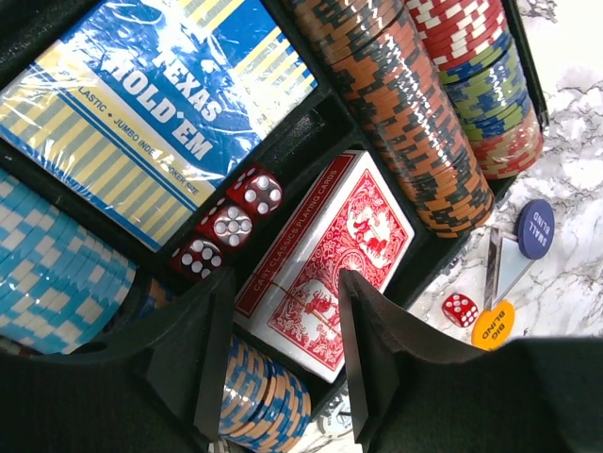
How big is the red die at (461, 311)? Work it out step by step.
True size ≈ 2.4 cm
Endpoints: (448, 297), (472, 322)
Size in the image = √((472 − 448)² + (322 − 297)²) = 35 px
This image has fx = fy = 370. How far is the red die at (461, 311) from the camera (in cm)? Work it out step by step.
Depth = focal length × true size / size in the image = 370 × 2.4 / 35 = 25.4 cm
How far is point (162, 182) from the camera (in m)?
0.129
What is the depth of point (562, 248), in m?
0.330
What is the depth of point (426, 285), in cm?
19.2
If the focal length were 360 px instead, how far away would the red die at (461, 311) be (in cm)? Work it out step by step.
Depth = focal length × true size / size in the image = 360 × 2.4 / 35 = 24.7 cm
